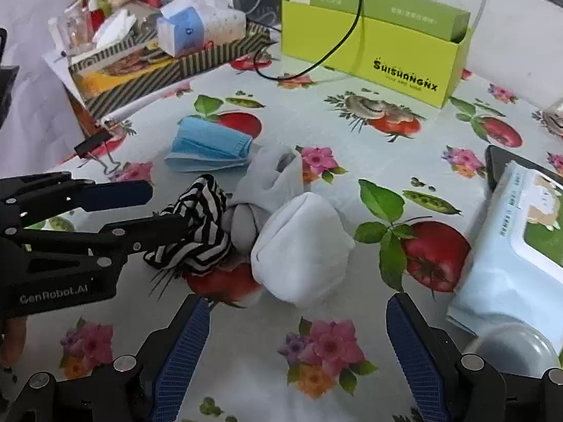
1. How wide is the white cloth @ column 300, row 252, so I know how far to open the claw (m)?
roughly 0.060 m
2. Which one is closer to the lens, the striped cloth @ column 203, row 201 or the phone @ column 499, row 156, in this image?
the striped cloth
